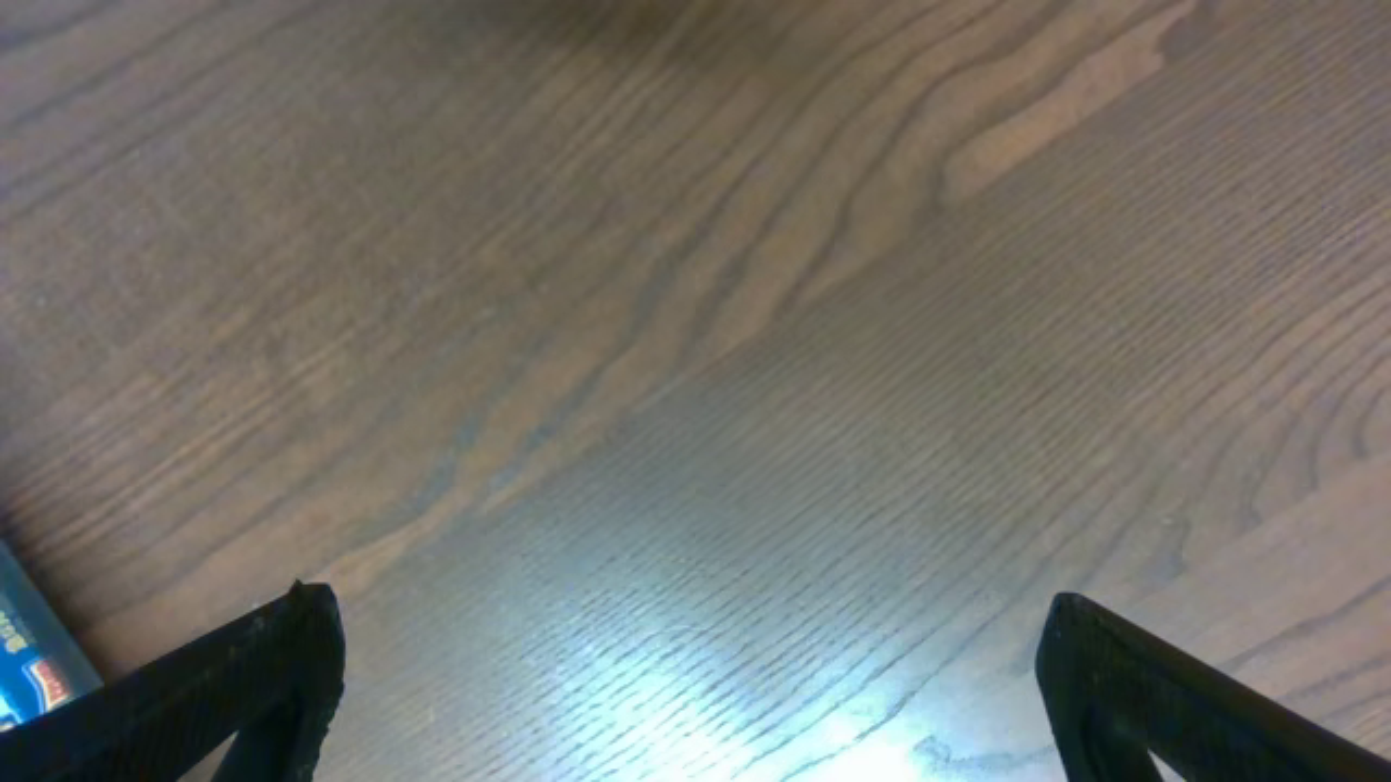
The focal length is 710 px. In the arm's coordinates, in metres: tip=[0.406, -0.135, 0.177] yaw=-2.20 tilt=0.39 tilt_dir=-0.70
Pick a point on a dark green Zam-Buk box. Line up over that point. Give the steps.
Dark green Zam-Buk box: at (46, 670)
Spot straight below the gripper: (679, 456)
Error right in the picture: about -0.239 m
Error up in the picture: about -0.080 m
Picture right, in the arm's axes = (cos(yaw), sin(yaw)) = (cos(-2.20), sin(-2.20)) = (-0.589, -0.808)
Picture up, in the arm's axes = (-sin(yaw), cos(yaw)) = (0.808, -0.589)
Move = error right * picture right + error up * picture up = -0.239 * (-0.589, -0.808) + (-0.080) * (0.808, -0.589) = (0.076, 0.240) m
New position = tip + move = (0.406, -0.135) + (0.076, 0.240) = (0.482, 0.105) m
Distance to move = sqrt(0.076^2 + 0.240^2) = 0.252 m
Lined up before the move (within 0.02 m)? 0.252 >= 0.02, so no
